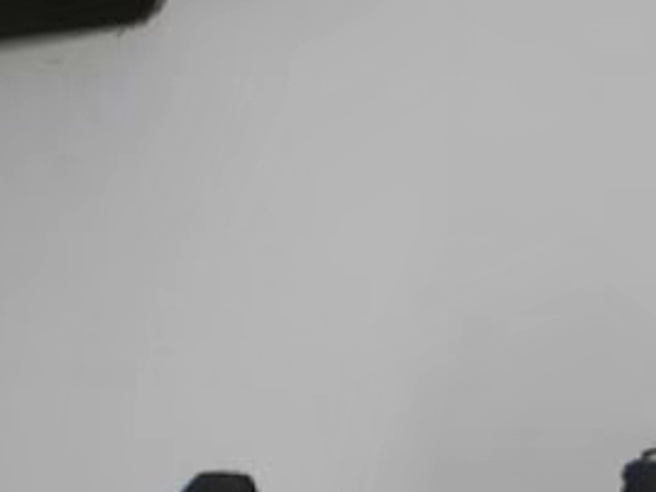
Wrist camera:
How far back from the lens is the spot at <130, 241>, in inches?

The spot at <130, 241> appears at a camera distance of 15.6 inches.

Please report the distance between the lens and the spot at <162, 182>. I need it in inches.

Relative to the camera, the spot at <162, 182> sits at a depth of 16.1 inches.

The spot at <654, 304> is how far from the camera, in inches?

In camera coordinates, the spot at <654, 304> has a depth of 14.7 inches.

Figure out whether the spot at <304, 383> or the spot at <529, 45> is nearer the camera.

Of the spot at <529, 45> and the spot at <304, 383>, the camera is closer to the spot at <304, 383>.

